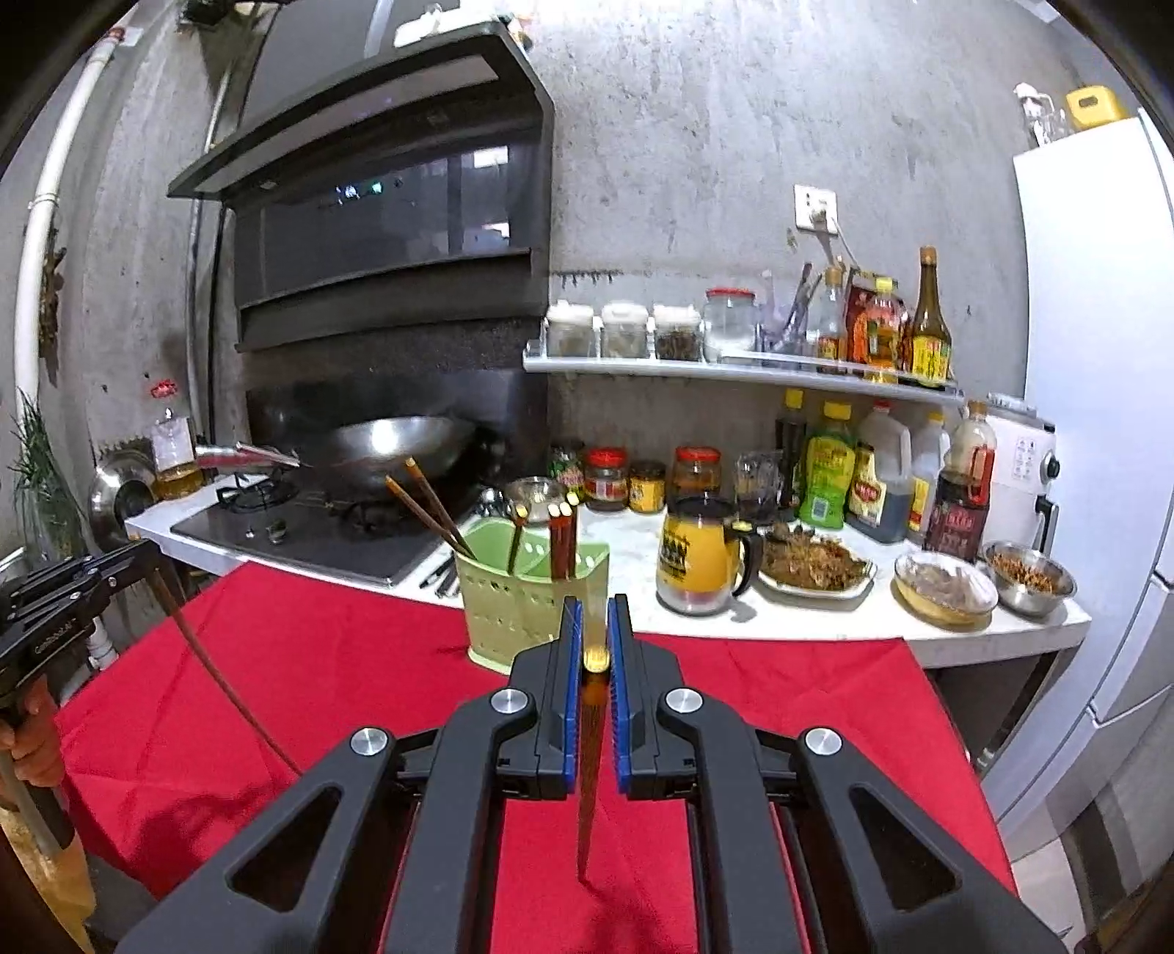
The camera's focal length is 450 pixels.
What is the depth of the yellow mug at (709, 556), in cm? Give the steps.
Actual size: about 14.4 cm
Endpoints: (702, 614), (718, 497)
Size in pixels = sqrt((718 - 702)^2 + (614 - 497)^2) = 118 px
Depth = focal length * actual size / size in pixels = 450 * 14.4 / 118 = 54.9 cm
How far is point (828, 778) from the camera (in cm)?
5.8
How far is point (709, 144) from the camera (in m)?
0.649
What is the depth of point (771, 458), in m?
0.785
